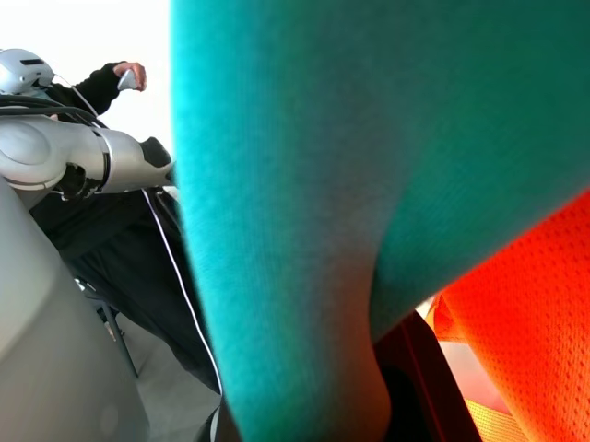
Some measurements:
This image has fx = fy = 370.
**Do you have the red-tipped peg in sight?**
No

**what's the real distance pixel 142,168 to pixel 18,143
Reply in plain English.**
About 5.8 inches apart.

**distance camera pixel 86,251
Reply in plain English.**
Around 32.3 inches.

